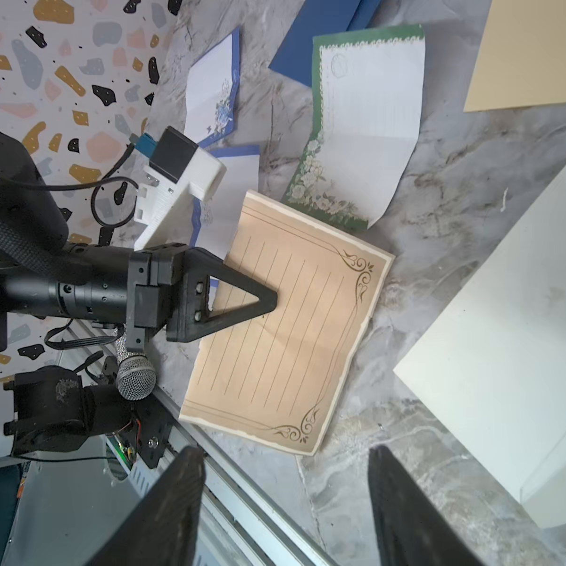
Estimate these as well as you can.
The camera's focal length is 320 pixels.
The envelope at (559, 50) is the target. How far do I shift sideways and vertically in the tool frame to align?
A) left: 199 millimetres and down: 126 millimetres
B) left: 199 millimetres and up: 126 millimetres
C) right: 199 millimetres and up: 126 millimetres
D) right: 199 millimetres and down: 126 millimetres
C
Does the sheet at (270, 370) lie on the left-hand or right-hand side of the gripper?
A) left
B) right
A
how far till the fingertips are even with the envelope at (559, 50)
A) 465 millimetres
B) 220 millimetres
B
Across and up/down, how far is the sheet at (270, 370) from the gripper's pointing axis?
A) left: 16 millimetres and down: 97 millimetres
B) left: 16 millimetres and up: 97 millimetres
A
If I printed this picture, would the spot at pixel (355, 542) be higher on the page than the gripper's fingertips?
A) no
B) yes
A
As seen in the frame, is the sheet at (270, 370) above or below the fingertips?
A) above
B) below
A
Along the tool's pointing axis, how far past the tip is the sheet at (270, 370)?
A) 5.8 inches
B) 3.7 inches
A
